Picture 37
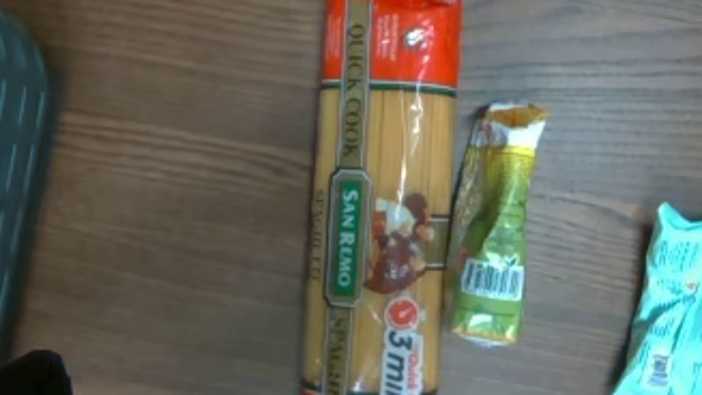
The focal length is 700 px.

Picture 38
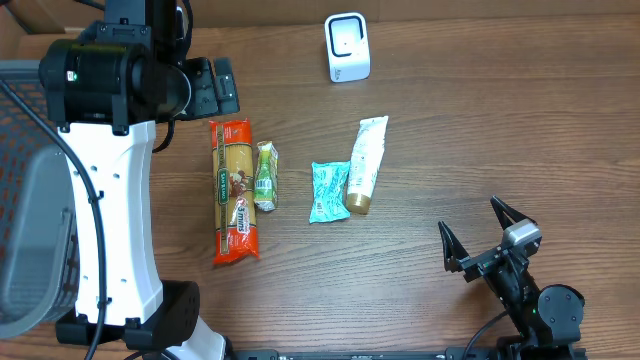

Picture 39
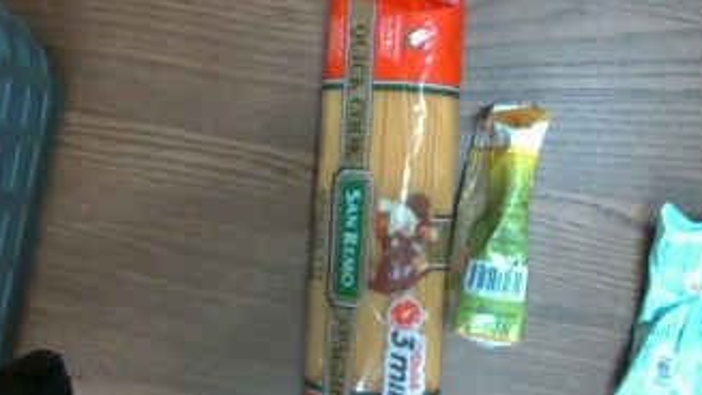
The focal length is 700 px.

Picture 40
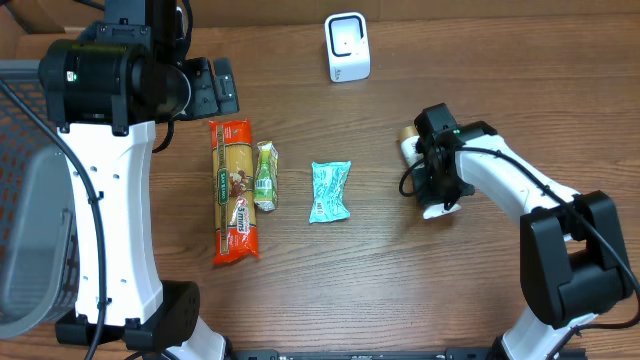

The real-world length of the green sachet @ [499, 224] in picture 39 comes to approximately 0.138 m.
